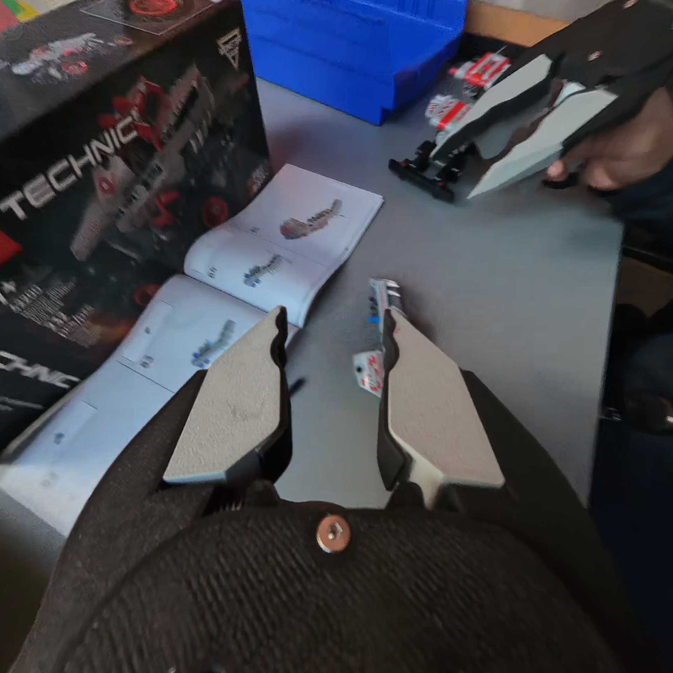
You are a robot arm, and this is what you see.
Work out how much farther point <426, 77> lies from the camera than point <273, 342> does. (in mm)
283 mm
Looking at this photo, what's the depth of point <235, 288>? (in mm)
252 mm
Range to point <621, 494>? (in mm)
223 mm
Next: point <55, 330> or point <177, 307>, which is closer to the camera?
Point <55, 330>
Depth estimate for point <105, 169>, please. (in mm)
171 mm
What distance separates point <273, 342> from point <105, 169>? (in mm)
170 mm
